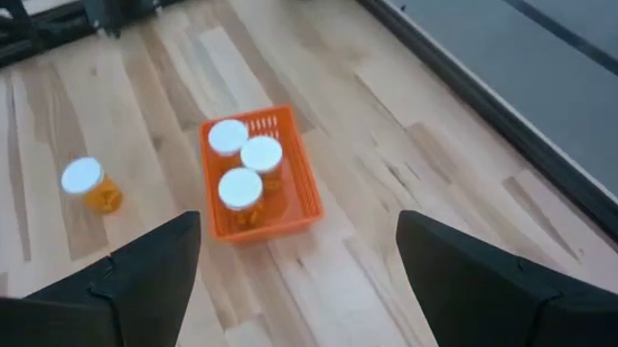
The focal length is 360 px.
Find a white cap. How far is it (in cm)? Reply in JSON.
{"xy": [240, 183], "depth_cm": 37.4}
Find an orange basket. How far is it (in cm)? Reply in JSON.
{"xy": [292, 206], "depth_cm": 42.7}
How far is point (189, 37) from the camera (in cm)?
61.1
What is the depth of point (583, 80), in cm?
156.0
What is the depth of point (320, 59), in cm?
55.2
